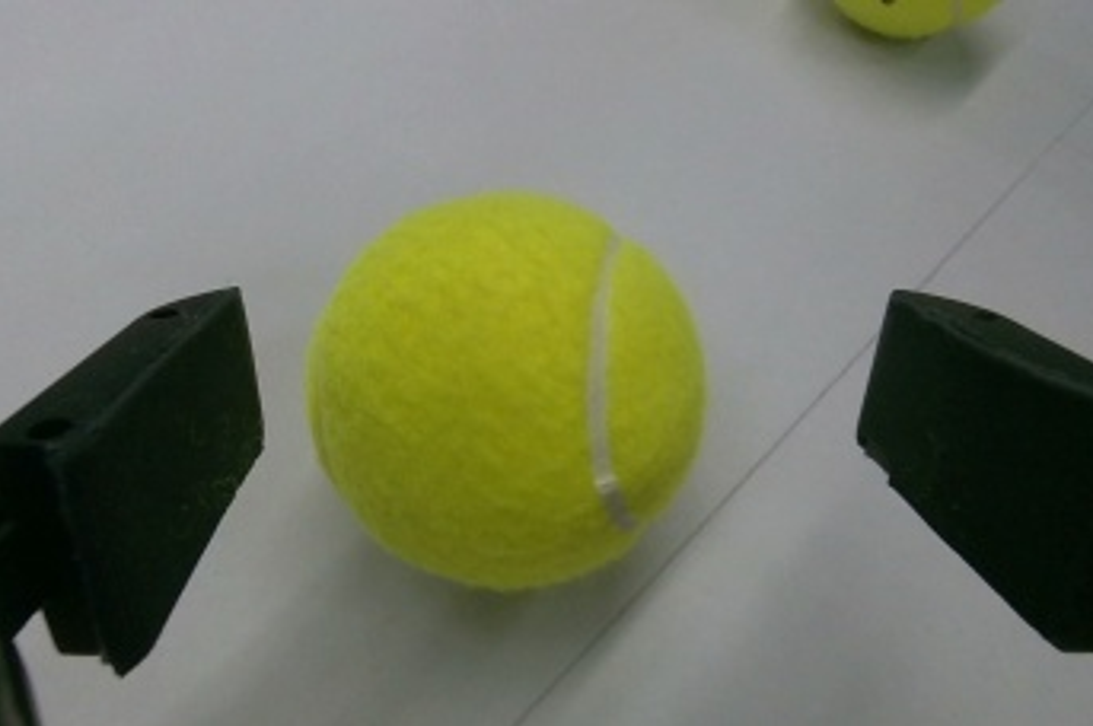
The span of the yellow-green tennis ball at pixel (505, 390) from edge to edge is 0.059 m.
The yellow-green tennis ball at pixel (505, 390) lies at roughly 0.089 m from the camera.
